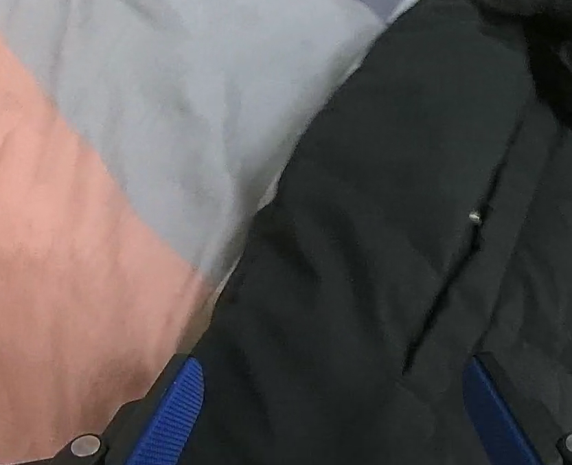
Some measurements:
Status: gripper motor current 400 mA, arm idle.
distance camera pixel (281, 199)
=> 14.7 cm
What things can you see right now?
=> I can see a black garment that looks like a jacket, lying on pink and grey fabric, with my blue-padded gripper fingers at the bottom.
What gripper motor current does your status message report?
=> The reported gripper motor current is 400 mA.
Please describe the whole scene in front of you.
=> A black garment, probably a jacket, covers most of the right side of the view. It lies on fabric that is pinkish-orange on the left and pale grey toward the top. Parts of a gripper with blue pads show at the bottom edge.
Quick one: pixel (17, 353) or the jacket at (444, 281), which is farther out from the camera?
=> The jacket at (444, 281)
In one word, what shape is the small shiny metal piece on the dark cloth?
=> Round
